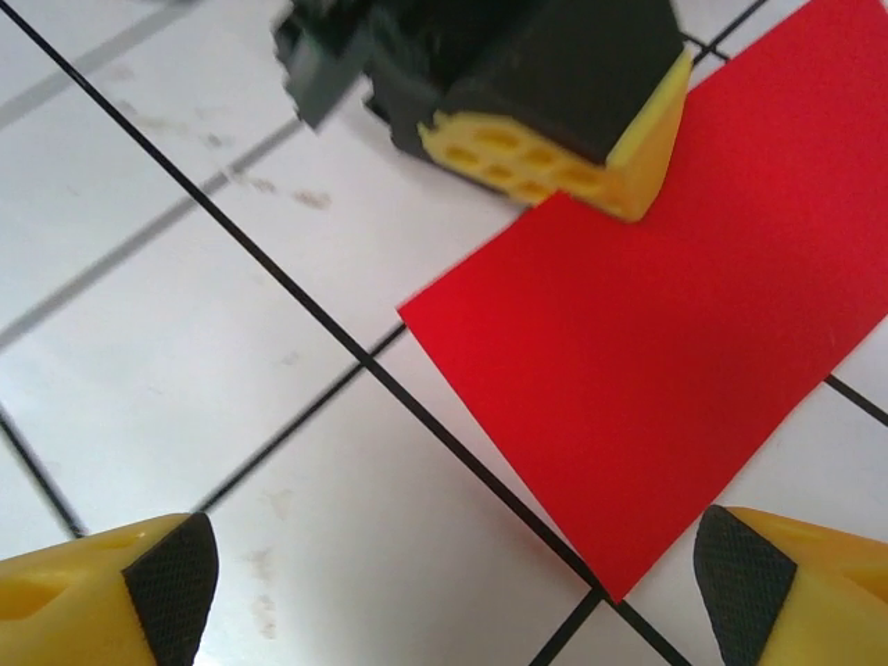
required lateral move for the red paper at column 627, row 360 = right
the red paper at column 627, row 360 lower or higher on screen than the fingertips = higher
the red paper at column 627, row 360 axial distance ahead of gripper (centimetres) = 7.2
